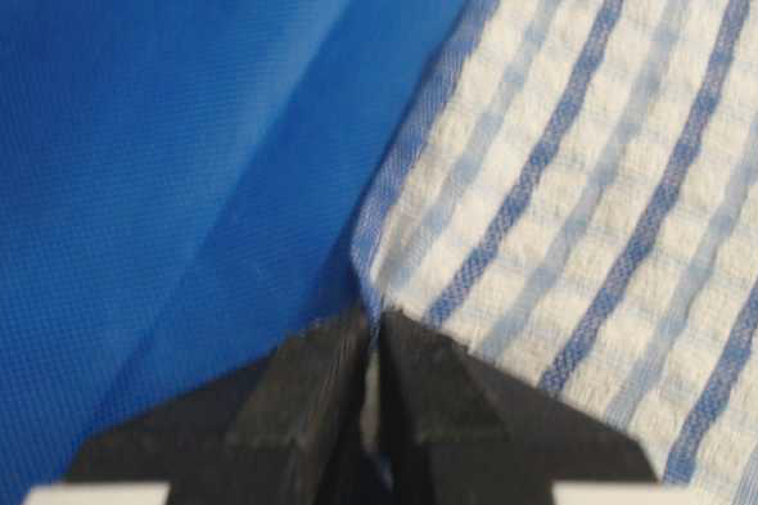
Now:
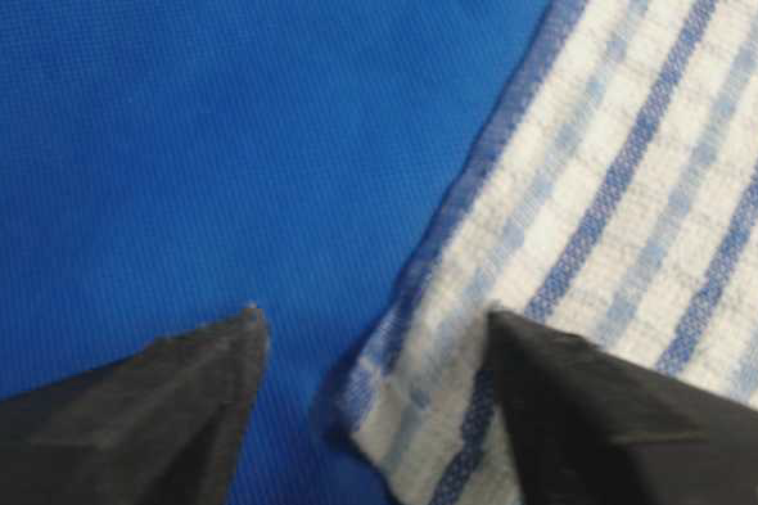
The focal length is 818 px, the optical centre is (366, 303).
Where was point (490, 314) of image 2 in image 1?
moved
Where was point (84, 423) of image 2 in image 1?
on the gripper
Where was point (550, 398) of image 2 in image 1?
on the gripper
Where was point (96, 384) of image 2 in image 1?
on the gripper
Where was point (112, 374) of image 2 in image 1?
on the gripper
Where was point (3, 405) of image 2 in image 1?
on the gripper
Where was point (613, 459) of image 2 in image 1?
on the gripper
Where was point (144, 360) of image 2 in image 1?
on the gripper
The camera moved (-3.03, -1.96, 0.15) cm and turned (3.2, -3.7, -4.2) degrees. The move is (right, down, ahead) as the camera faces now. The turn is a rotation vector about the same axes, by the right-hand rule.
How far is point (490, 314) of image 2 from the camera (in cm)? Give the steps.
Match in image 1: it moved, so can't triangulate
Estimated depth ≈ 16.2 cm
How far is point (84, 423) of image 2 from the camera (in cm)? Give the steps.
Match in image 1: it moves with the camera, so can't triangulate
Estimated depth ≈ 9.9 cm
